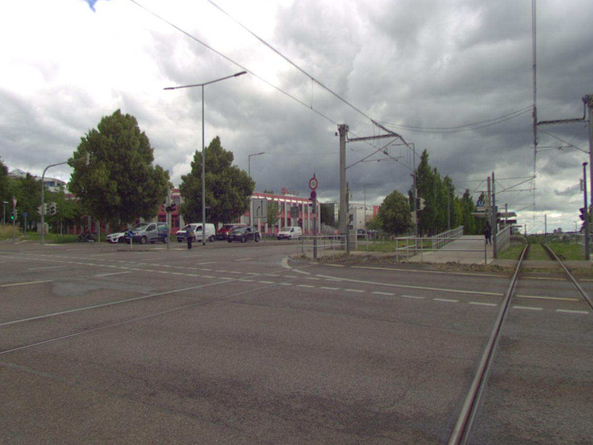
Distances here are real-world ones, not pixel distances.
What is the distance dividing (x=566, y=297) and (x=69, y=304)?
1222 cm

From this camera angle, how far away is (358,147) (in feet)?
105

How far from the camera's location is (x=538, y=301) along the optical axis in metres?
11.7

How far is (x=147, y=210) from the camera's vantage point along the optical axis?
4563cm

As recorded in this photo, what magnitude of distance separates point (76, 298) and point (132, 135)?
38471 mm

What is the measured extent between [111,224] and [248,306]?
40838 millimetres

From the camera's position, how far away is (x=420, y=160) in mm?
59828

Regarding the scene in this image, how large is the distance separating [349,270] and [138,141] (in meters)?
31.9

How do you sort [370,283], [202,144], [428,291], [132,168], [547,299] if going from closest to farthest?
[547,299] < [428,291] < [370,283] < [202,144] < [132,168]

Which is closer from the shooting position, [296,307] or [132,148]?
[296,307]

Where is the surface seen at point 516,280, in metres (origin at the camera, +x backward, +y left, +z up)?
(-16.96, -7.28, -1.87)

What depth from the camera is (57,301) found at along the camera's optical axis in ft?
38.8

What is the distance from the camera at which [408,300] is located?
1203 centimetres

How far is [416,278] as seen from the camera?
57.0ft

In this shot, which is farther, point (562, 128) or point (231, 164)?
point (231, 164)

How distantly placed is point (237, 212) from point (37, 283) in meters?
42.6

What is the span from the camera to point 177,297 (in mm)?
12978

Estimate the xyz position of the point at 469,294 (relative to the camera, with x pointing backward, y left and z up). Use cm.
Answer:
(-1336, -452, -183)

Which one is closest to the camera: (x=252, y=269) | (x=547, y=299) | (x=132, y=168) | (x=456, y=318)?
(x=456, y=318)

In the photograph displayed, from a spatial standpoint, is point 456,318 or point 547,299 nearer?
point 456,318

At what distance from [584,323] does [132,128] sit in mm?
46320

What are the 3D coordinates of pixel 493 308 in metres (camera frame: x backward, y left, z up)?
(-10.93, -4.19, -1.80)

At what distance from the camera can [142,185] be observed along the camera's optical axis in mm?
46427
